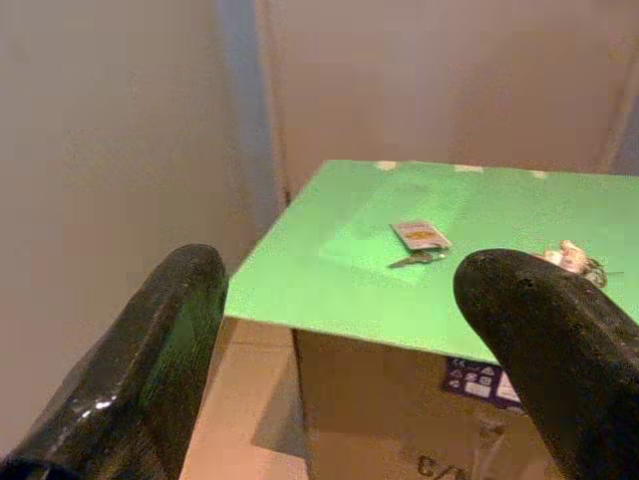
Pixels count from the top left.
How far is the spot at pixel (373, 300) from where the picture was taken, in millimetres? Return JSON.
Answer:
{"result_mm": 400}
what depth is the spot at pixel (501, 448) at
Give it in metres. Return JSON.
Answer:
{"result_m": 0.427}
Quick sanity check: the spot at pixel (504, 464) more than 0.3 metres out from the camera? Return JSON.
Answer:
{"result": true}
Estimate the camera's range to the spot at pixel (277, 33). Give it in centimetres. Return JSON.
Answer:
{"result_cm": 101.9}
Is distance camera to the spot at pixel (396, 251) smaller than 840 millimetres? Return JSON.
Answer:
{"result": true}
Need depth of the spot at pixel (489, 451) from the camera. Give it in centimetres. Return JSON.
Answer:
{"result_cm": 43.8}
